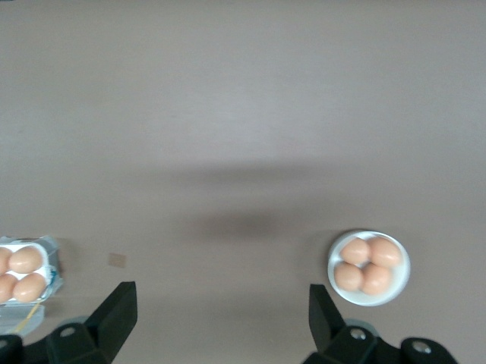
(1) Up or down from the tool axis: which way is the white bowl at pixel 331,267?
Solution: Down.
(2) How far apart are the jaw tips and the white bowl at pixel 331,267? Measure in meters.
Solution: 0.338 metres.
